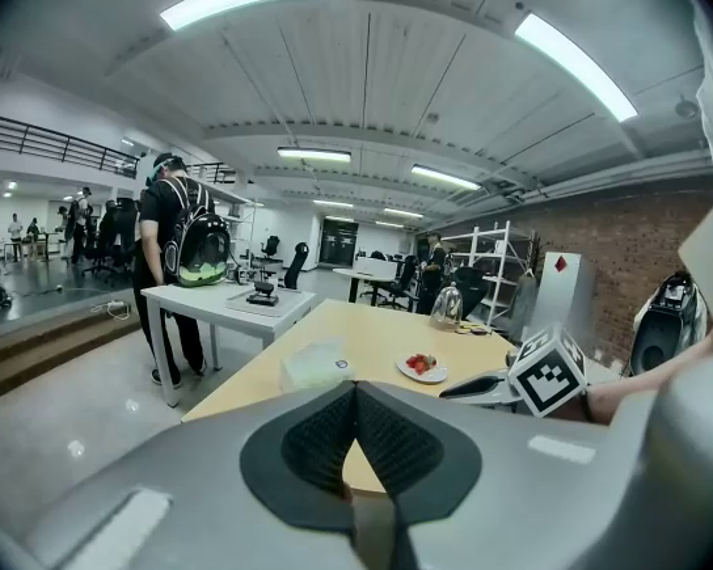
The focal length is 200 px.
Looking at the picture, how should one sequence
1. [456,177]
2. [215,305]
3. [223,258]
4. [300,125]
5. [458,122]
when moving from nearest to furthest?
[215,305]
[223,258]
[458,122]
[300,125]
[456,177]

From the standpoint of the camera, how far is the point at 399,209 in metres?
4.993

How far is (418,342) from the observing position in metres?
0.735

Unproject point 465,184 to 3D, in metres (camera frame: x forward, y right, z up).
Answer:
(2.790, 1.773, 1.639)

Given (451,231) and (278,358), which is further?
(451,231)

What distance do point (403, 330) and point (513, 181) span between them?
3.453m

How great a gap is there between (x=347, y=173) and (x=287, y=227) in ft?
7.093

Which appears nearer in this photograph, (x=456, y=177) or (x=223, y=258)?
(x=223, y=258)

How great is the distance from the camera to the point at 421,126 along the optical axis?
2.144m

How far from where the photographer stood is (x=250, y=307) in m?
0.752

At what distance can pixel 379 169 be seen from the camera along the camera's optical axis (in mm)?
3768

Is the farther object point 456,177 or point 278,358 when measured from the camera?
point 456,177

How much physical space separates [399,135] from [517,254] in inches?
104.53

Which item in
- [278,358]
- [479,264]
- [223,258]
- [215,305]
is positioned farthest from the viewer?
[479,264]

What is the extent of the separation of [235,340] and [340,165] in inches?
149.63

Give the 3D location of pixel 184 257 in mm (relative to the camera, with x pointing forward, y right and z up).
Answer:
(861, -930, 154)

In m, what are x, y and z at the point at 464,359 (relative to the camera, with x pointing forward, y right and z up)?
(0.628, 0.384, -0.264)

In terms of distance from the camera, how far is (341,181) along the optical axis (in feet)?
14.007

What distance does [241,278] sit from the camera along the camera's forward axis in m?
1.119

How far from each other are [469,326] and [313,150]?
3080 mm

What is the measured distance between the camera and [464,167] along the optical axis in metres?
2.926

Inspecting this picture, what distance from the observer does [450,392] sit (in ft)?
0.910

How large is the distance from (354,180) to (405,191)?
3.992 feet
